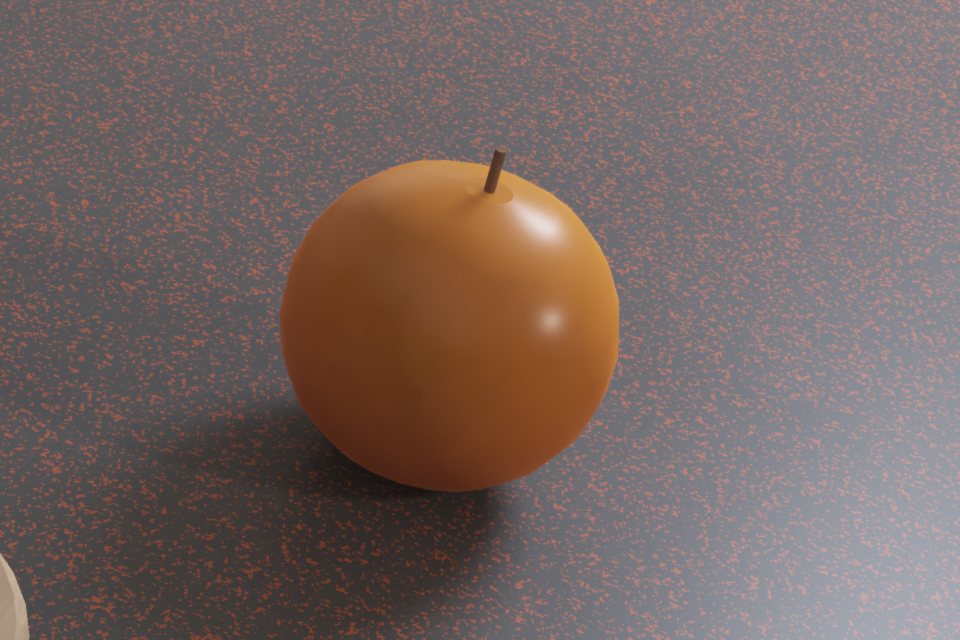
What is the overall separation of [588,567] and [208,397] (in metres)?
0.10

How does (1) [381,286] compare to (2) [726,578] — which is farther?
(2) [726,578]

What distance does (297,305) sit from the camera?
22.56 inches

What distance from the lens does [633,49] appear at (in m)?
0.83

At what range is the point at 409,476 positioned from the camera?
57.6 centimetres

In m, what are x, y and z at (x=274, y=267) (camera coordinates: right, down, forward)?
(-0.051, -0.013, 0.663)

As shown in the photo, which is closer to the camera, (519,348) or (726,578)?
(519,348)

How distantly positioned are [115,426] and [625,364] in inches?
5.56

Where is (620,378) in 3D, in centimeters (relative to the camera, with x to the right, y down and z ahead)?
(3.5, 1.4, 66.0)

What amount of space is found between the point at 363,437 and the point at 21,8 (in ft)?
0.78

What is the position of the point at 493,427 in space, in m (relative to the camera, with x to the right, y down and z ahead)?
(0.003, 0.023, 0.563)

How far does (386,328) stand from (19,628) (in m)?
0.21

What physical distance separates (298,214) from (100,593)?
0.18 m

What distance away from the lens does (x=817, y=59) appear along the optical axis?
0.86 m

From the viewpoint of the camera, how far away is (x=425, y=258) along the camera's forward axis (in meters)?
0.56

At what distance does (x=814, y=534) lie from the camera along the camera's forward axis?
0.62m

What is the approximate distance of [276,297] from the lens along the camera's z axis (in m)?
0.65

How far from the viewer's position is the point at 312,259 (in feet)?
1.88

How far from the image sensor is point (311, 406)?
578 mm

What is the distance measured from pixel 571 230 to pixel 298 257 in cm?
6.0
